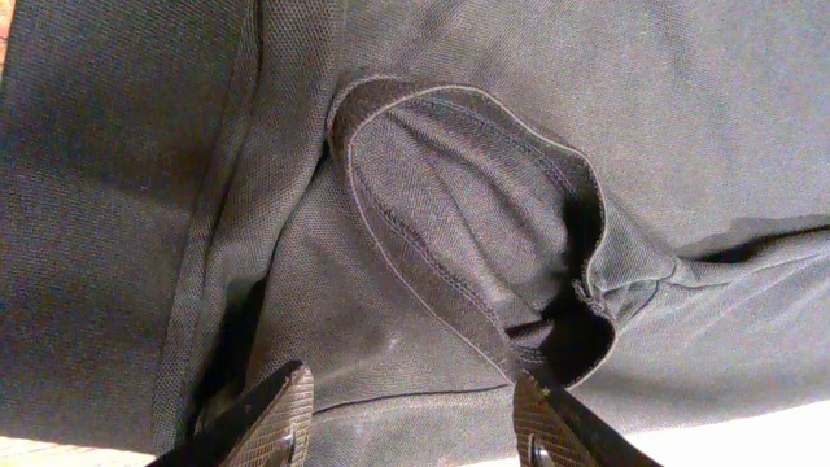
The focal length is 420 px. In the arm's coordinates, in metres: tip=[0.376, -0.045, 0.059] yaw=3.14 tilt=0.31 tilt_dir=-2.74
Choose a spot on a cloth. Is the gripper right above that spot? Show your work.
Cloth: at (436, 261)
Where the gripper would land: (364, 270)
Offset right in the picture ≈ 0.024 m
Offset up in the picture ≈ 0.005 m
Picture right, in the arm's axes = (cos(yaw), sin(yaw)) = (cos(3.14), sin(3.14)) = (-1.000, 0.002)
Picture up, in the arm's axes = (-sin(yaw), cos(yaw)) = (-0.002, -1.000)
Move = offset right × picture right + offset up × picture up = 0.024 × (-1.000, 0.002) + 0.005 × (-0.002, -1.000) = (-0.024, -0.005) m
New position = tip + move = (0.376, -0.045) + (-0.024, -0.005) = (0.352, -0.050) m
Distance to move = √((-0.024)² + (-0.005)²) = 0.025 m
Lined up (within 0.02 m)? 0.025 ≥ 0.02, so no
